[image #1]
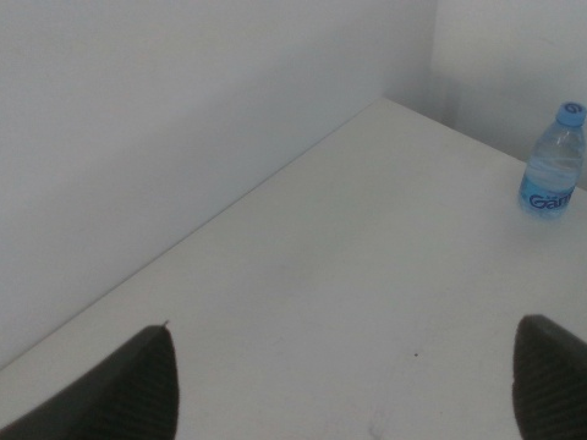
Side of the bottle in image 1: right.
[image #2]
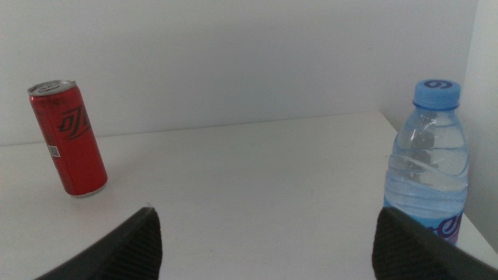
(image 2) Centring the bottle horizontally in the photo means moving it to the left.
